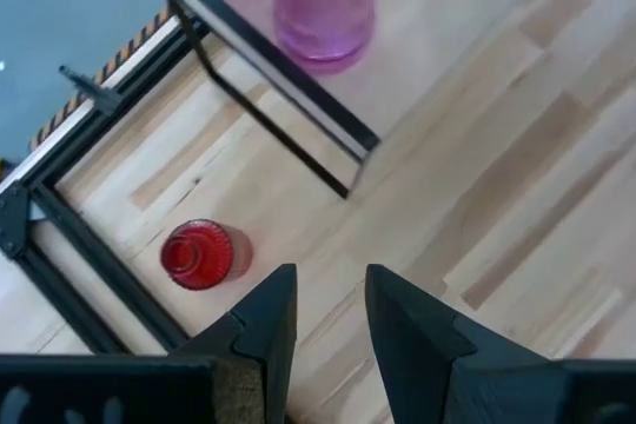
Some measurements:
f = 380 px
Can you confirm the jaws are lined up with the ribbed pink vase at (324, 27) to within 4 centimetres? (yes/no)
No.
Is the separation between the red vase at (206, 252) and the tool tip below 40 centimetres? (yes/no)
Yes.
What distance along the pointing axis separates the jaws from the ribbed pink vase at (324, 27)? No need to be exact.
14 centimetres.
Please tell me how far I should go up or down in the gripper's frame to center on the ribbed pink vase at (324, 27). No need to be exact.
8 centimetres up.
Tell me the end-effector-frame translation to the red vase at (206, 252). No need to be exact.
8 centimetres left / 7 centimetres down / 17 centimetres forward.
